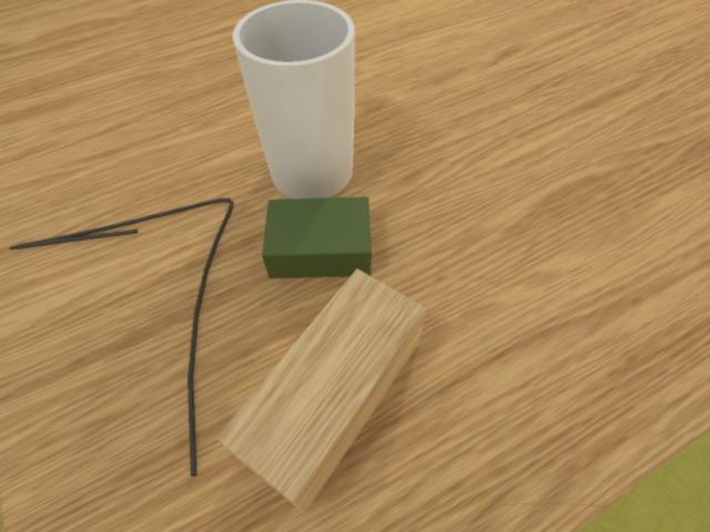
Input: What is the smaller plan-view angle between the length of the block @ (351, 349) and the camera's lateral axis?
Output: About 55 degrees
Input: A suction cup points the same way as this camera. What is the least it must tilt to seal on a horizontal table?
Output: About 34 degrees
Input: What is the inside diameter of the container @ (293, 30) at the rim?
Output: About 6.1 cm
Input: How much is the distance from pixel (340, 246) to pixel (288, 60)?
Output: About 13.3 cm
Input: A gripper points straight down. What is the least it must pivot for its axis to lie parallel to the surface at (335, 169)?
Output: About 3 degrees
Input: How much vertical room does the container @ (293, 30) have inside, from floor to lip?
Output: About 10.4 cm
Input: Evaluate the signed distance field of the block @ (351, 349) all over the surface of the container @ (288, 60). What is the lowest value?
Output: About 9.1 cm
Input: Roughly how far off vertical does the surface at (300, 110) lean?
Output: About 1 degree
